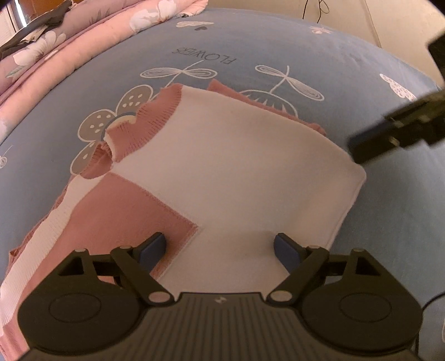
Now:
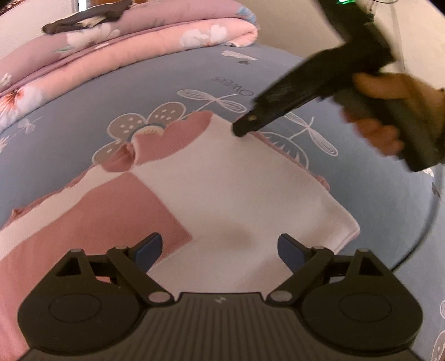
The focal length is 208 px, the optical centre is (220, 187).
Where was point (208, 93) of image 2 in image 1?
[172, 68]
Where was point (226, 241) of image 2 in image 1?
[235, 219]
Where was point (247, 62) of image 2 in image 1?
[204, 27]
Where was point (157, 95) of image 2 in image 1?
[120, 84]
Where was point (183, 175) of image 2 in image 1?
[168, 158]
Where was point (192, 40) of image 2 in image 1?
[142, 21]
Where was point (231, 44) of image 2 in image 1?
[184, 15]
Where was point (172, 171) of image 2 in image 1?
[155, 158]
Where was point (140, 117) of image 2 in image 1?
[108, 111]
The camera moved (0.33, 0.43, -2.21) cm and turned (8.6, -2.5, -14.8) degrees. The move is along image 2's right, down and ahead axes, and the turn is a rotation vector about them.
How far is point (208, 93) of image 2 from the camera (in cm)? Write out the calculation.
In image 1: (172, 68)
Lens distortion: too large to triangulate
Depth by eye ~ 38.8 cm
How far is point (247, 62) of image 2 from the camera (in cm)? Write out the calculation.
In image 1: (204, 27)
Lens distortion: too large to triangulate
Depth by eye ~ 54.4 cm
